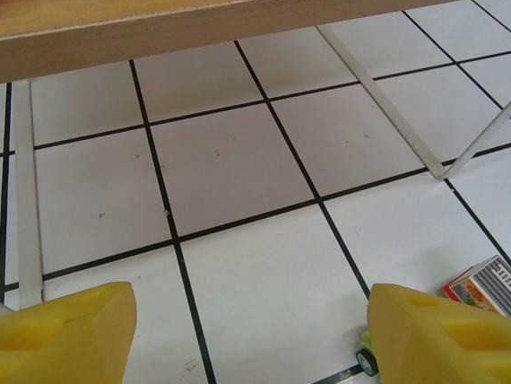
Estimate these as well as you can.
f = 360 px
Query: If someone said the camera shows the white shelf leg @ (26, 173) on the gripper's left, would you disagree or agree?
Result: Agree
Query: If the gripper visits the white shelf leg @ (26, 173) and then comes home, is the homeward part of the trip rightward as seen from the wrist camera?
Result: Yes
